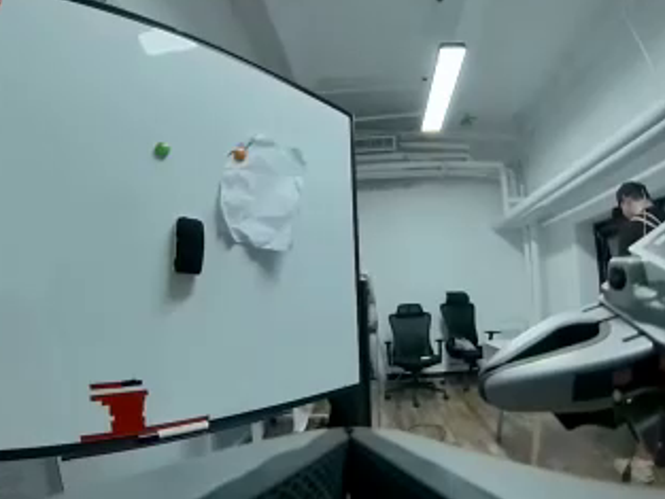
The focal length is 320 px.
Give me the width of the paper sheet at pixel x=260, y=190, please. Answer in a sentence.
Edge to edge, the paper sheet at pixel x=260, y=190 spans 7.3 inches.
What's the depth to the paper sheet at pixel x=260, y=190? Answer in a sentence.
The range from the camera to the paper sheet at pixel x=260, y=190 is 28.1 inches.
